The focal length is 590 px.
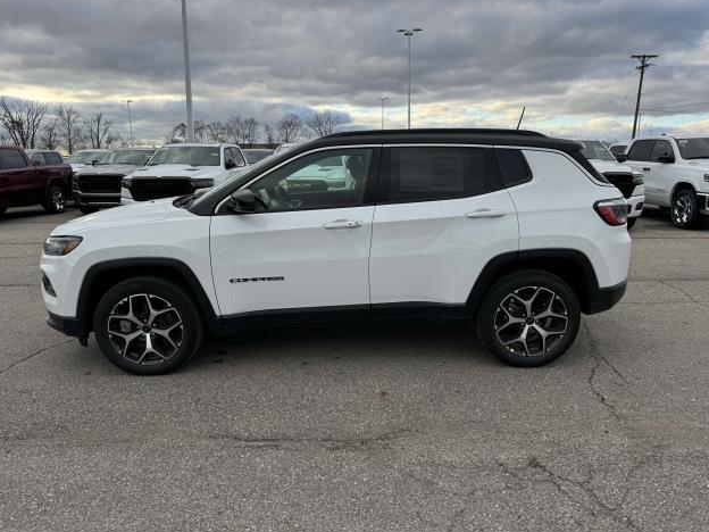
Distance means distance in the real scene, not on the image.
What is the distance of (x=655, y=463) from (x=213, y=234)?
3.07 meters

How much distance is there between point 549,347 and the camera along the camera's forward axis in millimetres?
4520

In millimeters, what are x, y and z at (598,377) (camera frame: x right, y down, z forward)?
(1792, 822, 4348)

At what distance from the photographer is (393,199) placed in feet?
14.1

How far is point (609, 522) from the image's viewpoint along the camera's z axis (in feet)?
8.84

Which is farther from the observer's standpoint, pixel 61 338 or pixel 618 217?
pixel 61 338

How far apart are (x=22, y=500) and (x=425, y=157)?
3.26 metres

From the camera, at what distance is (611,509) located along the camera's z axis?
9.14 ft

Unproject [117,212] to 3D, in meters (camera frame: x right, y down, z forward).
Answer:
(-1.84, -0.42, 4.60)

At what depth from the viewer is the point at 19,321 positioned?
19.4ft

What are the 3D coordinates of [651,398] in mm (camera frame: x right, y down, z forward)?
(2004, 892, 3988)

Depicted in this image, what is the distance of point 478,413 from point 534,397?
49cm

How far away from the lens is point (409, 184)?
4348 mm

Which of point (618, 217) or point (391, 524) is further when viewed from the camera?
point (618, 217)

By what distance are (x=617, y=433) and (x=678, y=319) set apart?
283cm

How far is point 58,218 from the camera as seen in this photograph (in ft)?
50.2

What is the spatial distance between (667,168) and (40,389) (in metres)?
12.5

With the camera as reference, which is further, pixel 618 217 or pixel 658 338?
pixel 658 338

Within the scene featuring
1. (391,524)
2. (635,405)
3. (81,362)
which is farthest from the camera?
(81,362)

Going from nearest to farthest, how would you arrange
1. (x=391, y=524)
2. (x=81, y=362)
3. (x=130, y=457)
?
(x=391, y=524) → (x=130, y=457) → (x=81, y=362)

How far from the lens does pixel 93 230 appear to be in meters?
4.21

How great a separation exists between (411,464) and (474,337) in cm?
228

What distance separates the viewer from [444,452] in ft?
10.9
